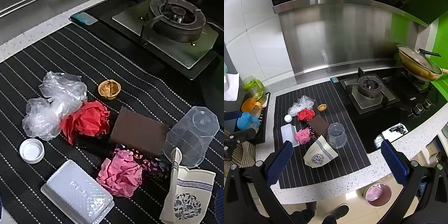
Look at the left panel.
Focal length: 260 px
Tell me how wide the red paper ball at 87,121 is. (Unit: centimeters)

My estimate is 3.8 cm.

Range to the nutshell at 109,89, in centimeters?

Looks like 39.2 cm.

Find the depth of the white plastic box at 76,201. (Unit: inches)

10.4 in, roughly.

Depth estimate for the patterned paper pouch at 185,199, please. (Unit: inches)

Approximately 12.0 in.

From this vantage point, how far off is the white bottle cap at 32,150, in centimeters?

32.6 cm.

